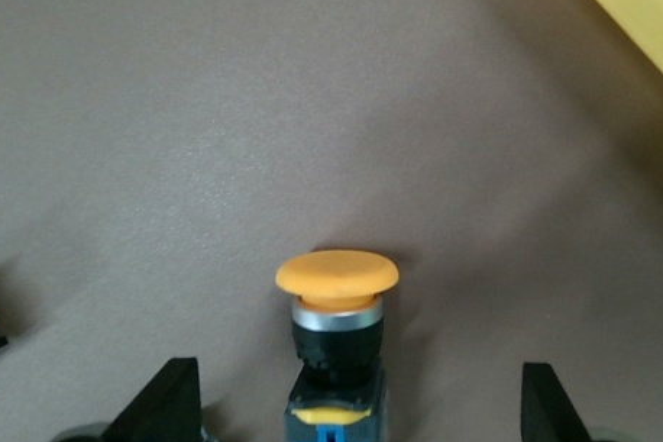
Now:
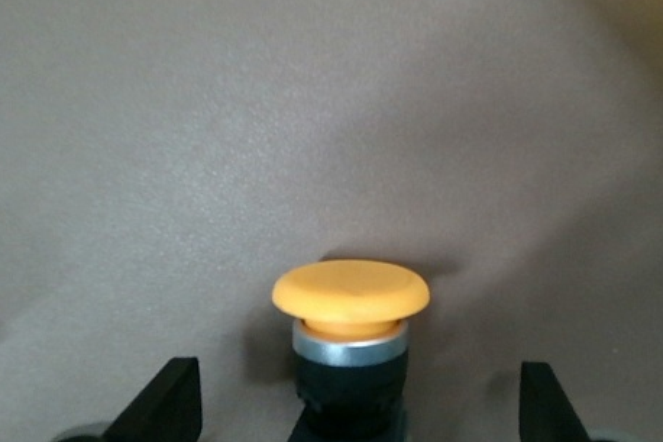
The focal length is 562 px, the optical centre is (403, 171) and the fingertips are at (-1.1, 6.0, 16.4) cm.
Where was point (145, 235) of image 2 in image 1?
[167, 235]
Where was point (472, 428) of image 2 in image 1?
[438, 382]
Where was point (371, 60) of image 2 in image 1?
[348, 89]
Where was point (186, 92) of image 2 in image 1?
[197, 117]
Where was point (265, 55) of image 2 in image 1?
[262, 87]
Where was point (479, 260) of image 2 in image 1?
[439, 247]
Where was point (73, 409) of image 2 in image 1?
[110, 379]
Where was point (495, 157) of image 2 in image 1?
[450, 165]
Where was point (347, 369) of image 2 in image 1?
[336, 334]
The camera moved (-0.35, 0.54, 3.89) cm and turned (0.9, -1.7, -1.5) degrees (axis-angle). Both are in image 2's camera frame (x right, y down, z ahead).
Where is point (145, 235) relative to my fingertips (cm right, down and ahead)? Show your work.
Match in image 1: (167, 235)
Lens distortion: small
With the camera's turn undone = (167, 235) rotated by (-0.9, 1.7, 1.5) degrees = (184, 237)
Parallax in x = 184 − 145 = 39 px
Pixels from centre = 184 − 403 = -219 px
Depth = (focal length × move right − pixels from centre × move ahead) ÷ parallax = (562 × (-0.35) − (-219) × 3.89) ÷ 39 = (-196.7 − (-851.91)) ÷ 39 = 655.21 ÷ 39 = 16.8 cm
Right of the camera = (x − centre x) × depth ÷ focal length = (145 − 403) × 16.8 ÷ 562 = -7.7 cm
Down from the camera = (y − centre y) × depth ÷ focal length = (235 − 171) × 16.8 ÷ 562 = 1.9 cm
Offset = (right, down, depth) − fingertips = (-7.7, 1.9, 16.8) − (-1.1, 6.0, 16.4) = (-6.6, -4.1, 0.4) cm
Between the fingers? no
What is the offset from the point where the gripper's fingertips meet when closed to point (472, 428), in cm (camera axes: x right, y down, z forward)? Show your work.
Match in image 1: (438, 382)
Lens distortion: small
With the camera's turn undone = (438, 382) rotated by (-0.9, 1.7, 1.5) degrees = (449, 394)
Parallax in y = 394 − 428 = -34 px
Pixels from centre = 394 − 171 = 223 px
Depth = (focal length × move down − pixels from centre × move ahead) ÷ parallax = (562 × 0.54 − 223 × 3.89) ÷ (-34) = (303.48 − 867.47) ÷ (-34) = -563.99 ÷ (-34) = 16.6 cm
Right of the camera = (x − centre x) × depth ÷ focal length = (472 − 403) × 16.6 ÷ 562 = 2.0 cm
Down from the camera = (y − centre y) × depth ÷ focal length = (428 − 171) × 16.6 ÷ 562 = 7.6 cm
Offset = (right, down, depth) − fingertips = (2.0, 7.6, 16.6) − (-1.1, 6.0, 16.4) = (3.1, 1.6, 0.2) cm
Between the fingers? maybe
